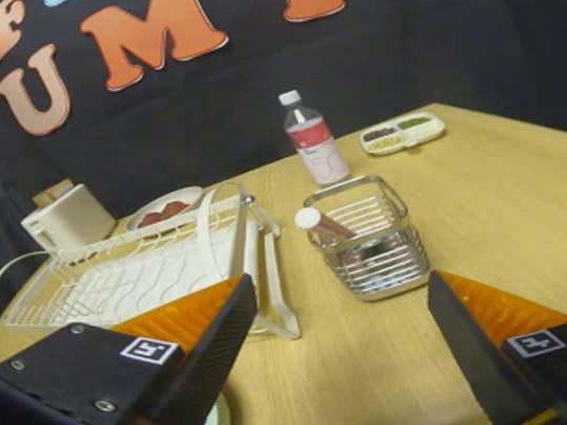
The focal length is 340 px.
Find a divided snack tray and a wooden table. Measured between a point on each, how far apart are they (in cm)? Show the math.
Divided snack tray: at (404, 131), depth ≈ 61.2 cm
Wooden table: at (549, 232), depth ≈ 24.4 cm
Gap in the image plane ≈ 14.4 cm
Depth gap = 61.2 - 24.4 = 36.8 cm
Straight-line distance = sqrt(gap in the image plane^2 + depth gap^2) = sqrt(14.4^2 + 36.8^2) = 39.5 cm
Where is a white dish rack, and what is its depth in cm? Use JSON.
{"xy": [119, 280], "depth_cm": 43.8}
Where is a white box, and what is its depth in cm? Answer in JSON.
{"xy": [68, 217], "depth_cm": 57.8}
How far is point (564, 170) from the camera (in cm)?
31.4
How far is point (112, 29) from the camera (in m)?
0.662
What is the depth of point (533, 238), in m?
0.250
